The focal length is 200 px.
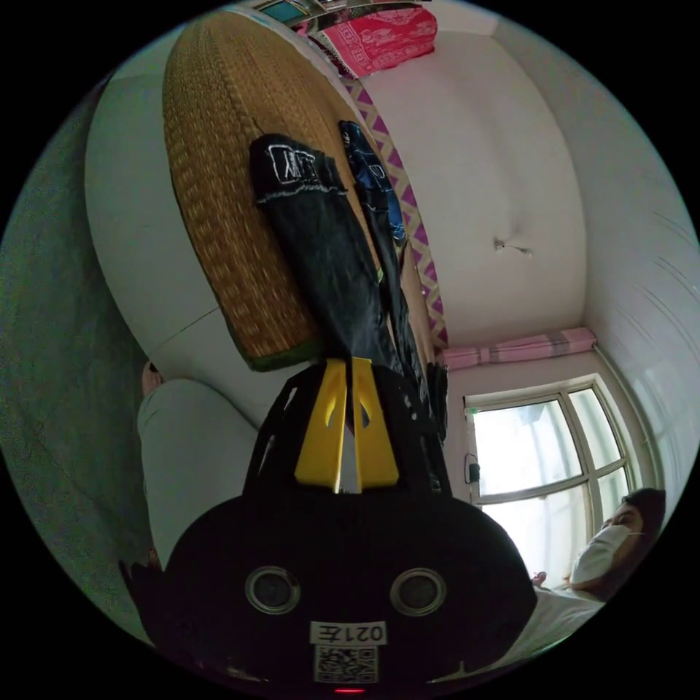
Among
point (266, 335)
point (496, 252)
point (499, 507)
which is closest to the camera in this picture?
point (266, 335)

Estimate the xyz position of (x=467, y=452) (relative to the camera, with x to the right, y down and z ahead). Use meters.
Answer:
(1.079, 0.916, 1.660)

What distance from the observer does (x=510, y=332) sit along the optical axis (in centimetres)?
225.1

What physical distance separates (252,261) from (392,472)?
0.858ft

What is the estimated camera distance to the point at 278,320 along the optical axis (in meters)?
0.264

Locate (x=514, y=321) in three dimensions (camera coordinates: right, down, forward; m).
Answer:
(2.045, -0.442, 2.139)

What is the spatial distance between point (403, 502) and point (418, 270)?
96.21 inches

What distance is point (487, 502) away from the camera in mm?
1313

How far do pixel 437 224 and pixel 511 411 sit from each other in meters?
2.200

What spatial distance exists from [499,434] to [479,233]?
6.977ft

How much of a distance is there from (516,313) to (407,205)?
5.977ft

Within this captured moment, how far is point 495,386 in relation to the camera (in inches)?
79.67

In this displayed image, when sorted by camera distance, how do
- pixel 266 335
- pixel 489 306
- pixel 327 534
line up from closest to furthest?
pixel 327 534 < pixel 266 335 < pixel 489 306

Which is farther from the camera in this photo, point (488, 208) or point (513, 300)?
point (513, 300)

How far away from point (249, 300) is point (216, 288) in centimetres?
5.3

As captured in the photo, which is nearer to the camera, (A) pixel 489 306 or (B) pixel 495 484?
(B) pixel 495 484

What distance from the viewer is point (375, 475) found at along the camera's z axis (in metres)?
0.062

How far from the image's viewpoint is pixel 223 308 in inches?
10.16

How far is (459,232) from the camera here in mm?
1771

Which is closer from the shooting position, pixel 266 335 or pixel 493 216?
pixel 266 335

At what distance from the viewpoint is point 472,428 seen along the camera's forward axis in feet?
6.052

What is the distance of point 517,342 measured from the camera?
2.089m

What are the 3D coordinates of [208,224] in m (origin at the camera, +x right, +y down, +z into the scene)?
(-0.184, -0.166, 0.190)
